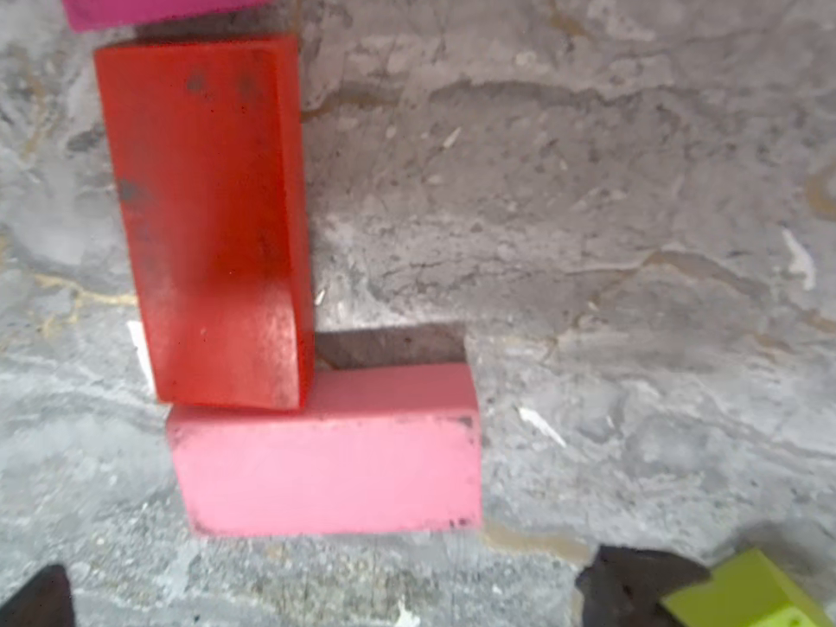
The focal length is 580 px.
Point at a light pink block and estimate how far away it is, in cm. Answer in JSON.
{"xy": [326, 466], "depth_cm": 11.1}
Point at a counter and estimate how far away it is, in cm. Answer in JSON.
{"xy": [794, 118], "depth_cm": 9.5}
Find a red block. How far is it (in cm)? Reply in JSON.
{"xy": [208, 217], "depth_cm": 9.3}
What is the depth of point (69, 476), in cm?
13.7
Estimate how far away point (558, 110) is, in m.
0.097
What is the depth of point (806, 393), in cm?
11.5
